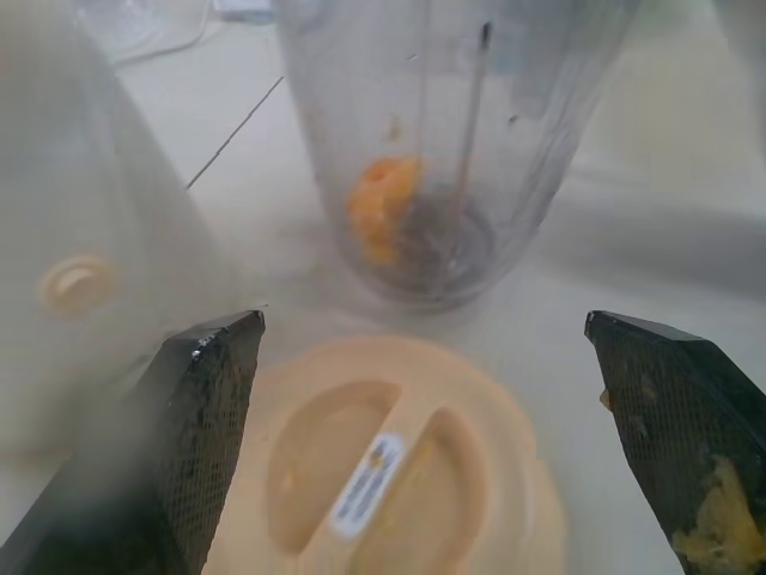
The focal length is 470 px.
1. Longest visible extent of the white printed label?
37mm
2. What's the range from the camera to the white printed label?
158mm
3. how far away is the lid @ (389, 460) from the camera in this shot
166mm
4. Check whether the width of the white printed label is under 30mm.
yes
